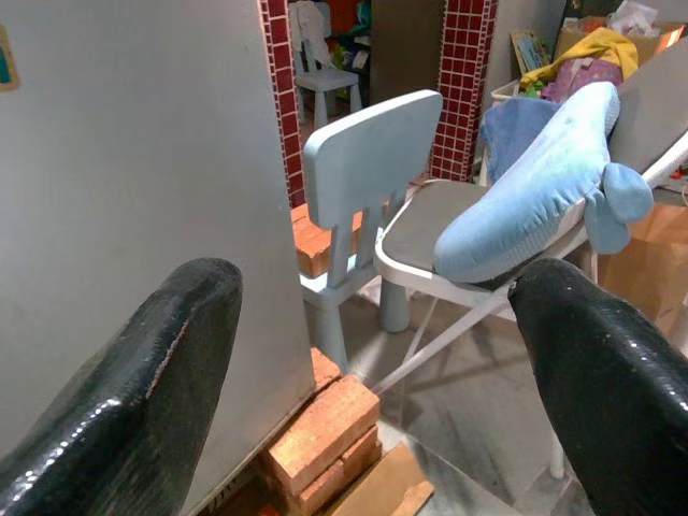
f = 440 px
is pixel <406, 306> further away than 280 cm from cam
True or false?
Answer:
false
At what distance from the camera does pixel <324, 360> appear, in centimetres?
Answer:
about 85.2 cm
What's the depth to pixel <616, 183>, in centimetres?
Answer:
about 50.3 cm
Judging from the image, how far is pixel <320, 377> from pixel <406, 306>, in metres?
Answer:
about 0.395 m
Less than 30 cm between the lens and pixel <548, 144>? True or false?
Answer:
false
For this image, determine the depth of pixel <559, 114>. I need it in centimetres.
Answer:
about 75.5 cm
